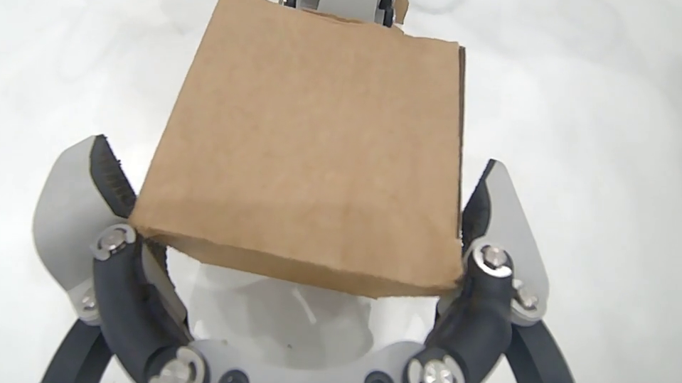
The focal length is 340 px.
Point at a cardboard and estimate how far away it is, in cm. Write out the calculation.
Pixel: (306, 156)
Edges: (170, 116), (458, 183)
Size in pixels = sqrt((458 - 170)^2 + (183 - 116)^2) = 296 px
Physical size ≈ 8.4 cm
Distance from the camera = focal length * physical size / size in pixels = 340 * 8.4 / 296 = 9.6 cm
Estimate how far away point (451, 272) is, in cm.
8.3
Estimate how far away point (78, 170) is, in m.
0.09
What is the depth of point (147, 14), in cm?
20.6
